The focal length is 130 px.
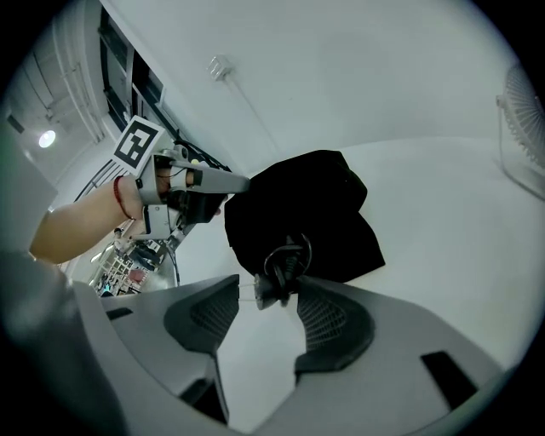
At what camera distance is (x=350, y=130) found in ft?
1.16

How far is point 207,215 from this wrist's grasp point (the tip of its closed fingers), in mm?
146

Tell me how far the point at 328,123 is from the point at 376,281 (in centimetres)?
47.7

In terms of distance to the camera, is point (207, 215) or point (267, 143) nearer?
point (207, 215)

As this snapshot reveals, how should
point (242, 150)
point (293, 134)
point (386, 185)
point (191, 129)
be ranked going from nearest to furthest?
point (386, 185) → point (293, 134) → point (242, 150) → point (191, 129)

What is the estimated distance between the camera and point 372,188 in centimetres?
18.2

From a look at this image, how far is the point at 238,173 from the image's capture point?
0.83 m

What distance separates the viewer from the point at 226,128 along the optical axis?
0.59 metres

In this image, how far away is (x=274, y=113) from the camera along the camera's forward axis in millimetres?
434

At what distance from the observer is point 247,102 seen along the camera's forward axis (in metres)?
0.44

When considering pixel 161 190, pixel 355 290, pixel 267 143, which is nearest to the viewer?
pixel 355 290

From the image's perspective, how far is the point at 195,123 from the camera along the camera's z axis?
0.62 meters

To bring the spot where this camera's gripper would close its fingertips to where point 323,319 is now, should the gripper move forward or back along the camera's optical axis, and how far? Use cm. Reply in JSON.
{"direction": "back", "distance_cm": 4.3}

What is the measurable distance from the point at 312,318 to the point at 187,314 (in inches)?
3.09

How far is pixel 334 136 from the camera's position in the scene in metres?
0.40

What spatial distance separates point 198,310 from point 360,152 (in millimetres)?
408

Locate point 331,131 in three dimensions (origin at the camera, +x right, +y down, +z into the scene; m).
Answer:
(0.214, -0.297, 0.388)

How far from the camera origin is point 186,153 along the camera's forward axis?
0.582ft

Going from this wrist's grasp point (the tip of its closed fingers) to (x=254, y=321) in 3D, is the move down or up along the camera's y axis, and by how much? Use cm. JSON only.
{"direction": "down", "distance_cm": 12.7}

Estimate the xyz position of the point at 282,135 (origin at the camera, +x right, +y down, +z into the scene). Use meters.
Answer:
(0.045, -0.336, 0.498)

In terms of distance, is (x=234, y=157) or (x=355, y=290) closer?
(x=355, y=290)

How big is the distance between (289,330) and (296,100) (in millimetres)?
607

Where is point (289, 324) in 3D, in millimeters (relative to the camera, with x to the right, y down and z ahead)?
(25, 160, 152)

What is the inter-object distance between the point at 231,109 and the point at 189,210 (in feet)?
1.89

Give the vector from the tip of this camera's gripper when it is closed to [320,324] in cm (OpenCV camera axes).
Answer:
(3.8, 1.8, -4.2)

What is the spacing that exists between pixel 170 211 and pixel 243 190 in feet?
0.34
